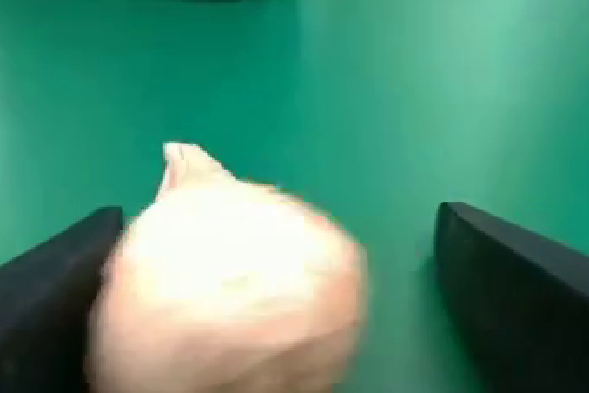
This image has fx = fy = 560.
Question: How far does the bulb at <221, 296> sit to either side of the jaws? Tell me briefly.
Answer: Looks like 10 mm to the left.

